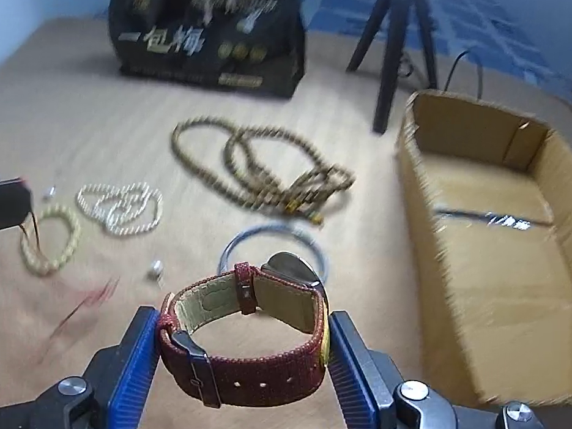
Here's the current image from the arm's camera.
For a 0.038 m opening, is the red-strapped watch narrow enough? Answer yes or no.
Answer: no
Tell me the distance from the viewpoint to the black bag.
Answer: 0.377 m
